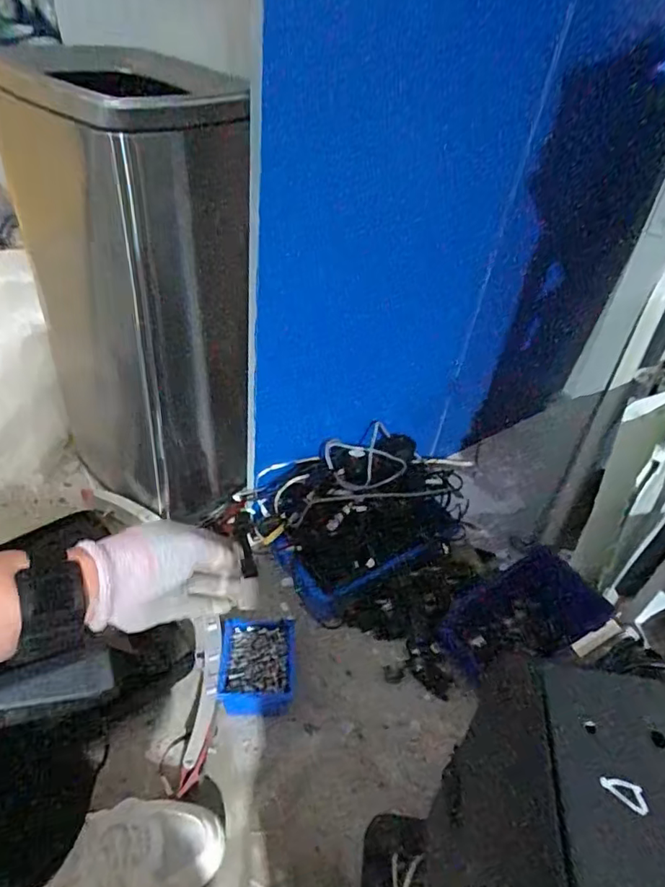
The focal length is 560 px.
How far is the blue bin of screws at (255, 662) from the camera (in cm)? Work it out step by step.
Edge pixels: (255, 621), (255, 716)
Physical size ≈ 13.8 cm
Size in the image = 716 − 621 = 95 px
Distance = focal length × physical size ÷ size in the image = 560 × 13.8 ÷ 95 = 81.3 cm
